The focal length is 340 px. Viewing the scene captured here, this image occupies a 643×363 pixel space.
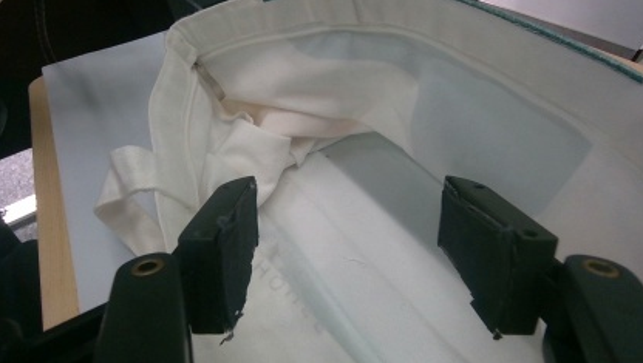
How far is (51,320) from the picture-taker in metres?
0.230

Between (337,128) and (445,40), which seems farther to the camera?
(337,128)

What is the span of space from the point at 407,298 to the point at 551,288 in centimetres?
14.2

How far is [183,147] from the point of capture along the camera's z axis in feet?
0.672

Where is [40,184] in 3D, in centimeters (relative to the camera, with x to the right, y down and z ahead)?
(-26.7, 0.3, 31.7)

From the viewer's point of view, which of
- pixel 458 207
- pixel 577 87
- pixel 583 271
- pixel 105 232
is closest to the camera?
pixel 583 271

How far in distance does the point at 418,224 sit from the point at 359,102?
95mm

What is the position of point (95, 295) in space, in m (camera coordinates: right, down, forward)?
(-0.154, 0.078, 0.227)

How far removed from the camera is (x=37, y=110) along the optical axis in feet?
1.290

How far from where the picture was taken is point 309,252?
0.737 feet

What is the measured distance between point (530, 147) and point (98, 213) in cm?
25.0

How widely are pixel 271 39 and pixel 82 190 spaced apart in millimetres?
216

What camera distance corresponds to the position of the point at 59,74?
0.425m

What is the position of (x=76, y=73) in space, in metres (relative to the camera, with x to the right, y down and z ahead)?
(-0.312, -0.138, 0.424)

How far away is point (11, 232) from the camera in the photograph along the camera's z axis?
46.6cm

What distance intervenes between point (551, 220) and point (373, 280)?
0.103 metres

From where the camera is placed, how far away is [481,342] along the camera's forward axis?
180 mm

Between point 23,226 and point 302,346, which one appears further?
point 23,226

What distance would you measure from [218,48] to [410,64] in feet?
0.443

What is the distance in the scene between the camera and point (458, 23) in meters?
0.158

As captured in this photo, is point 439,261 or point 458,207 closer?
point 458,207

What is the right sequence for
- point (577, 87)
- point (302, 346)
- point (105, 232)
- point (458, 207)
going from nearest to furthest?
point (458, 207)
point (577, 87)
point (302, 346)
point (105, 232)

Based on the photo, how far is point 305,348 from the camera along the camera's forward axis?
162 mm
